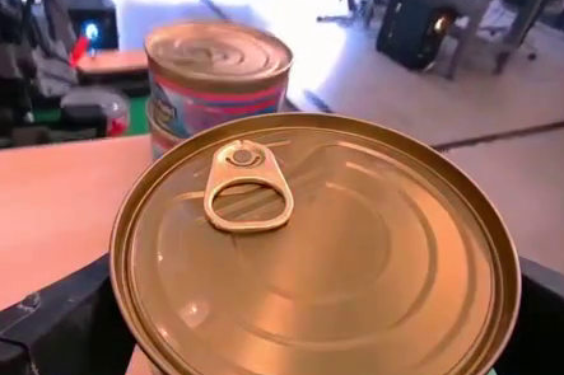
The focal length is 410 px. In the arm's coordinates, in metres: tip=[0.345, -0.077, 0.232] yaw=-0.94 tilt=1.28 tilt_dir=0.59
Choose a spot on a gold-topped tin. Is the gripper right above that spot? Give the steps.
Gold-topped tin: at (312, 265)
Where the gripper would land: (314, 265)
Gap right in the image ~ -0.004 m
Gap up in the image ~ -0.016 m
Image right, in the arm's axes = (cos(yaw), sin(yaw)) = (cos(-0.94), sin(-0.94)) = (0.590, -0.808)
Image up, in the arm's axes = (-sin(yaw), cos(yaw)) = (0.808, 0.590)
Move = gap right * image right + gap up * image up = -0.004 * (0.590, -0.808) + (-0.016) * (0.808, 0.590) = (-0.015, -0.006) m
Target = tip + move = (0.345, -0.077) + (-0.015, -0.006) = (0.330, -0.083) m
Length of the move = sqrt((-0.015)**2 + (-0.006)**2) = 0.016 m
Lined up (within 0.02 m)? 0.016 < 0.02, so yes
